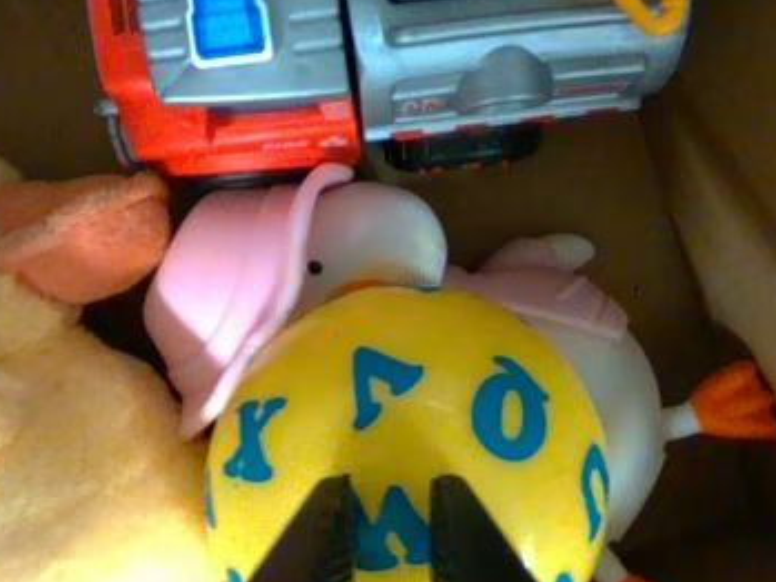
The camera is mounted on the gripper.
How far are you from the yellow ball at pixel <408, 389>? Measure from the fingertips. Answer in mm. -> Roughly 16mm
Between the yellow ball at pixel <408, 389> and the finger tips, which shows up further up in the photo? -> The yellow ball at pixel <408, 389>
